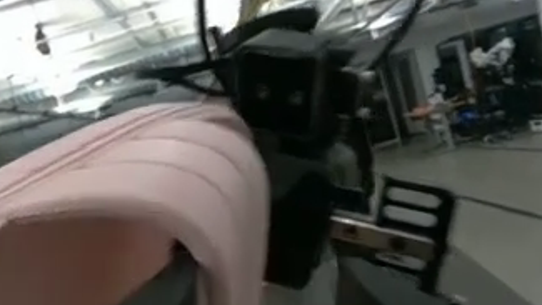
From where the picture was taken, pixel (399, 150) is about 5.84 metres away.
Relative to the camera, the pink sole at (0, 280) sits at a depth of 0.13 metres.
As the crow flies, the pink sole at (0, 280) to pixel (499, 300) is 1.09 metres.
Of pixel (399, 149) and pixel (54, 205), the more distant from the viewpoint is pixel (399, 149).
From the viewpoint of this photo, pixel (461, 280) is 1.20 metres away.
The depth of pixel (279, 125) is 0.27 metres.
